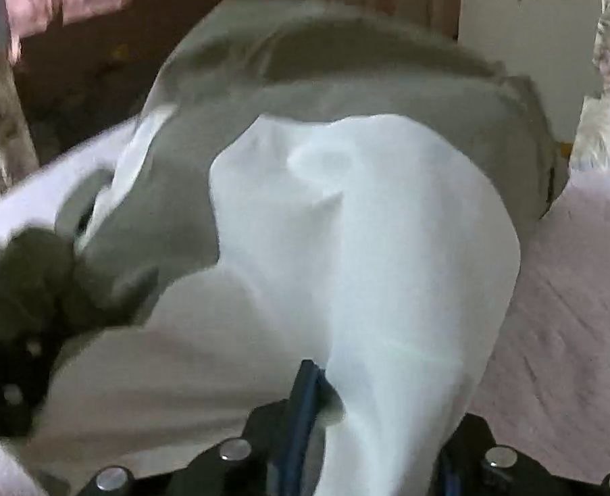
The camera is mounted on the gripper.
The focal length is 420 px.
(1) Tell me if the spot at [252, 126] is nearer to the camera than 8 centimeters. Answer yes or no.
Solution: No
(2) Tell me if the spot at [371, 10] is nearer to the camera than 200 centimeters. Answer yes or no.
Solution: No
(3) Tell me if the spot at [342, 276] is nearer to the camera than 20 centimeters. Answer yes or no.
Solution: Yes
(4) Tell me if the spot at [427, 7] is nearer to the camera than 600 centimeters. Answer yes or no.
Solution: Yes
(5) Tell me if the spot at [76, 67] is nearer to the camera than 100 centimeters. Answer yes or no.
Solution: No
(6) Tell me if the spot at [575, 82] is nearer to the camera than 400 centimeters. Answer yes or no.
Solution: Yes
